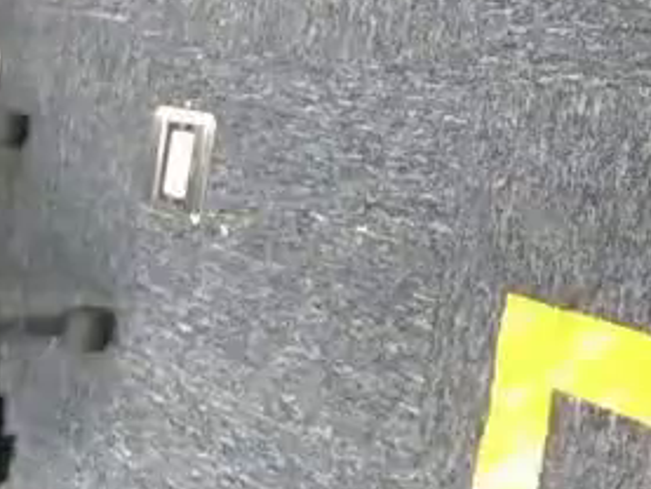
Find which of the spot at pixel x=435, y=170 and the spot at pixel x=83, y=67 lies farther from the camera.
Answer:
Of the spot at pixel x=435, y=170 and the spot at pixel x=83, y=67, the more remote from the camera is the spot at pixel x=83, y=67.
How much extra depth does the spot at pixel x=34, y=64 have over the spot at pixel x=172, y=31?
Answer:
From the viewpoint, the spot at pixel x=34, y=64 is farther than the spot at pixel x=172, y=31 by approximately 8.9 inches.
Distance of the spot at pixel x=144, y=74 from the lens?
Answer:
The camera sees the spot at pixel x=144, y=74 at a depth of 44.1 inches.
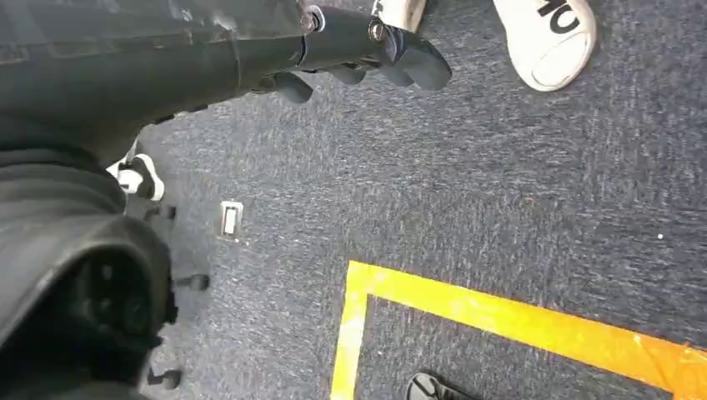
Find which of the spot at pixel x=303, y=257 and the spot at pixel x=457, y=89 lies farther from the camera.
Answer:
Of the spot at pixel x=303, y=257 and the spot at pixel x=457, y=89, the more remote from the camera is the spot at pixel x=303, y=257.
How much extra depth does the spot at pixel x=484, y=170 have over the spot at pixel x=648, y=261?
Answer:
From the viewpoint, the spot at pixel x=484, y=170 is farther than the spot at pixel x=648, y=261 by approximately 5.3 inches.
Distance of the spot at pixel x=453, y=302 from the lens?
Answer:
The camera sees the spot at pixel x=453, y=302 at a depth of 23.0 inches.
